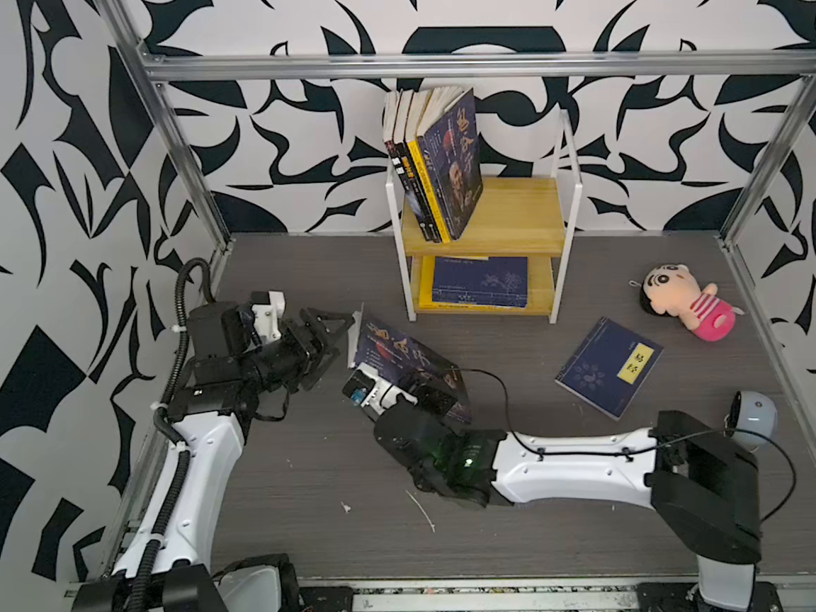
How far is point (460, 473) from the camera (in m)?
0.613
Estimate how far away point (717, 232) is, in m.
1.295
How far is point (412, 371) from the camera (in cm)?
78.8
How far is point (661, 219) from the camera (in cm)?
127.5
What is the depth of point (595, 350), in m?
1.045
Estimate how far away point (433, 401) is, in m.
0.728
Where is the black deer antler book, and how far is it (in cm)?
(428, 221), 89.9 cm
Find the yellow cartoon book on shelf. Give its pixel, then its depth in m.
(427, 299), 1.057 m
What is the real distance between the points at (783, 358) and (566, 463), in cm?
79.6
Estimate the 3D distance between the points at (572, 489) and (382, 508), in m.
0.415
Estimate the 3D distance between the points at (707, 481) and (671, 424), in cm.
6.7
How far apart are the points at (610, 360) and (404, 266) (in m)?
0.430
